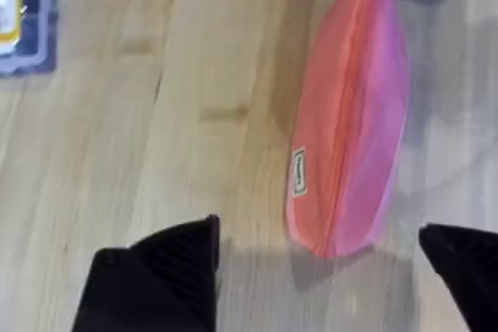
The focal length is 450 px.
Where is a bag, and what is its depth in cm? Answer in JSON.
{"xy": [355, 83], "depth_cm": 31.1}
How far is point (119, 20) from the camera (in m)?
0.449
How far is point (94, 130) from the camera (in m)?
0.427
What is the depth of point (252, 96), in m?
0.417
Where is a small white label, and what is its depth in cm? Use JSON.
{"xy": [299, 156], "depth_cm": 34.6}
